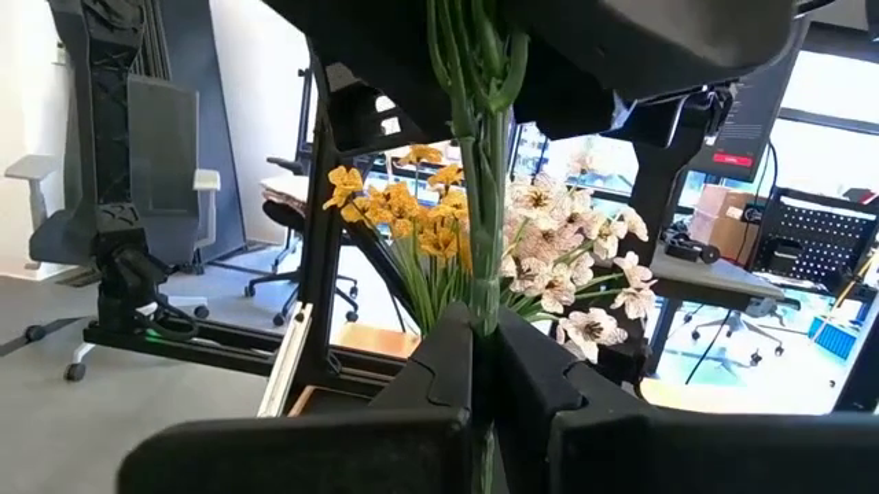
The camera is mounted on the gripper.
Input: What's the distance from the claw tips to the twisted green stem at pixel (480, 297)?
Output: 0.6 in.
